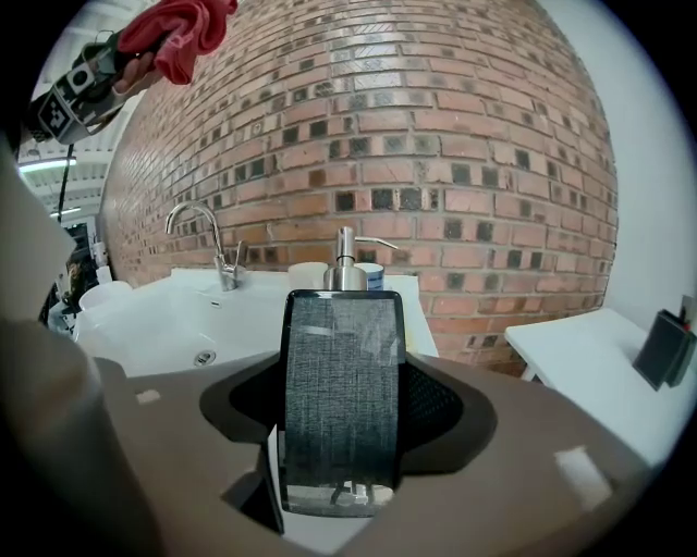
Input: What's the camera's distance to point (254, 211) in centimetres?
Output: Around 41.7 centimetres
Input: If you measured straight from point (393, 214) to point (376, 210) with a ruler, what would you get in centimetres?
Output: Around 4.0 centimetres
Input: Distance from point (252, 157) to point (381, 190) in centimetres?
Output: Around 37.5 centimetres
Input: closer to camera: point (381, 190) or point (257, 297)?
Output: Point (381, 190)
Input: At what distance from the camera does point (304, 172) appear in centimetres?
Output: Around 35.6 centimetres
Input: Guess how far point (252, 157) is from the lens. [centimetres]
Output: Around 36.9 centimetres
